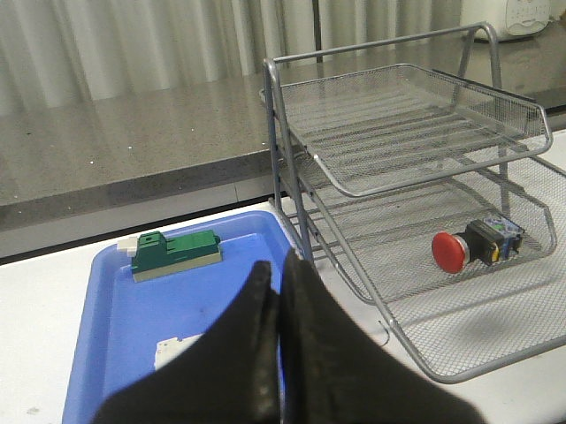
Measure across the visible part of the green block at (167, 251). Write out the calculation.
Physical span ≈ 11.9 cm
Edges: (132, 260), (219, 238)
Span in pixels = √((219 - 132)² + (260 - 238)²) = 90 px
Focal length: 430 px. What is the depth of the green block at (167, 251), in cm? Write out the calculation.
Distance = focal length · physical span / span in pixels = 430 · 11.9 / 90 = 56.9 cm
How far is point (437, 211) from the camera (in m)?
0.636
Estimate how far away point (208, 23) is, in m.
1.219
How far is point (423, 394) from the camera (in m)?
0.064
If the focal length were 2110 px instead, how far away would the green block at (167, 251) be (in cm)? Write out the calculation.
Distance = focal length · physical span / span in pixels = 2110 · 11.9 / 90 = 279.0 cm
